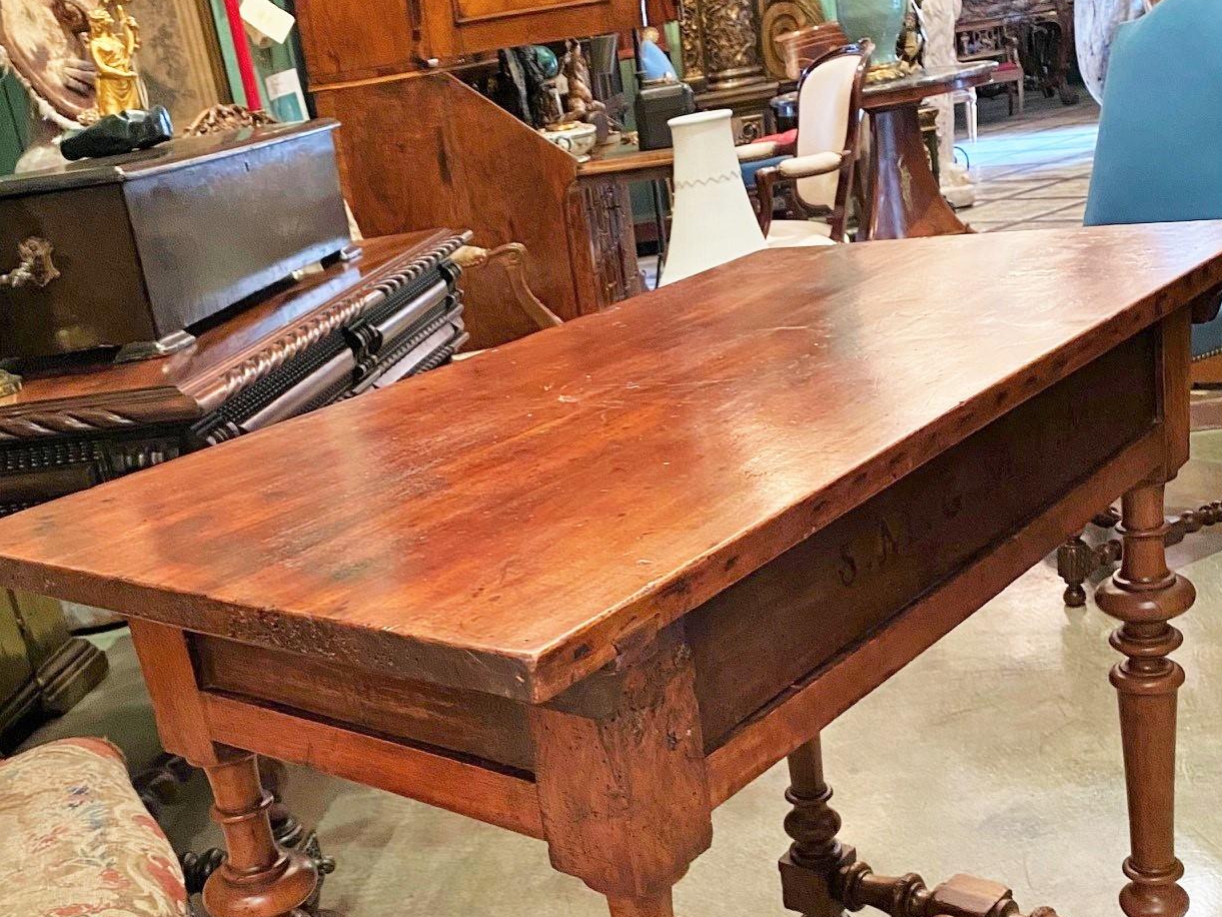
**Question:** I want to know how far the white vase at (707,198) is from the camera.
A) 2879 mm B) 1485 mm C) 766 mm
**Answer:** A

